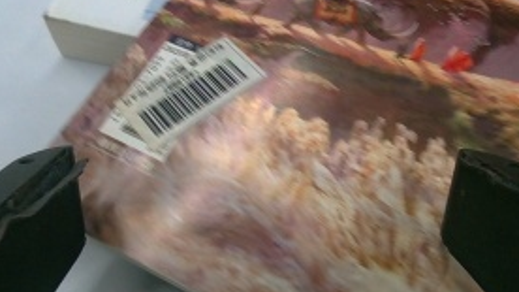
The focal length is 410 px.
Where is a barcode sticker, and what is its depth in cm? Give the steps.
Position in the image: (200, 83)
Opposite edges: (133, 127), (243, 54)
Size in pixels = √((243 - 133)² + (127 - 54)²) = 132 px
Physical size ≈ 3.9 cm
Depth = focal length × physical size / size in pixels = 410 × 3.9 / 132 = 12.1 cm
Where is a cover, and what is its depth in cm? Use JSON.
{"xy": [424, 51], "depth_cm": 12.3}
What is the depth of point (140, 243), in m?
0.097
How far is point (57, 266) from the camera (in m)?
0.079
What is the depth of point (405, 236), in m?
0.097
